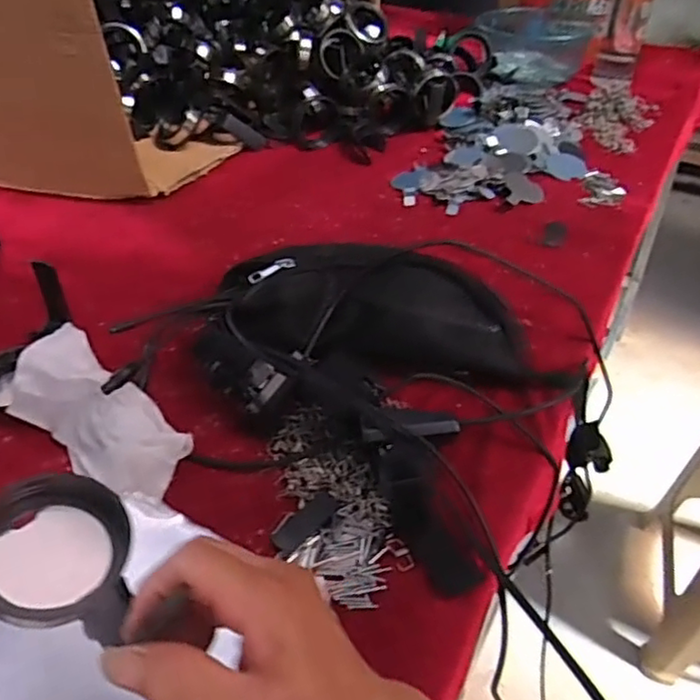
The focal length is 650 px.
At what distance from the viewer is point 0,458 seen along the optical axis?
49.9cm

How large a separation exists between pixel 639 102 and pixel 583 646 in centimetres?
89.4

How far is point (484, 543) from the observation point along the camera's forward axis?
0.435 metres

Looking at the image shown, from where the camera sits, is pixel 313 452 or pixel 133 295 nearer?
pixel 313 452

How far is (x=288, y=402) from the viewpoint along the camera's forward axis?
533 millimetres

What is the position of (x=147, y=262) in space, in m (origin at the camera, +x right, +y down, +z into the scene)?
(-0.226, -0.098, 0.721)

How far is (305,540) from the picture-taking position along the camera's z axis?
0.448m

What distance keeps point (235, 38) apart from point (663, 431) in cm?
135.1

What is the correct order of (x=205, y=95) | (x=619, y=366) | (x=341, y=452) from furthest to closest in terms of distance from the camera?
(x=619, y=366) > (x=205, y=95) > (x=341, y=452)

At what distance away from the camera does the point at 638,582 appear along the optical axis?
4.089 ft

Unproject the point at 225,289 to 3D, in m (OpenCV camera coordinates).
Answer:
(-0.111, -0.054, 0.578)

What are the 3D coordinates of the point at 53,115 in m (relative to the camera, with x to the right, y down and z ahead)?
(-0.335, -0.265, 0.730)

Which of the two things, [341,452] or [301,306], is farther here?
[301,306]

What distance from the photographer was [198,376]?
55.9 cm

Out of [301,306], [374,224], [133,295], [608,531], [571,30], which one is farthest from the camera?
[608,531]

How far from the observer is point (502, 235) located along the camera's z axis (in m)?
0.757

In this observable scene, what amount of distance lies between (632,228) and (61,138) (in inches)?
26.31

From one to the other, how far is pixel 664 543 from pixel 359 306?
87.7 centimetres

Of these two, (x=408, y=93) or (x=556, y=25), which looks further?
(x=556, y=25)

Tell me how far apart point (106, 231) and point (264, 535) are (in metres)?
0.466

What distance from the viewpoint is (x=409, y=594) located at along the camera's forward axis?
1.366 feet

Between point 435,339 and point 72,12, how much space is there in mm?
479

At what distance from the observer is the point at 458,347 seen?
55.4 cm
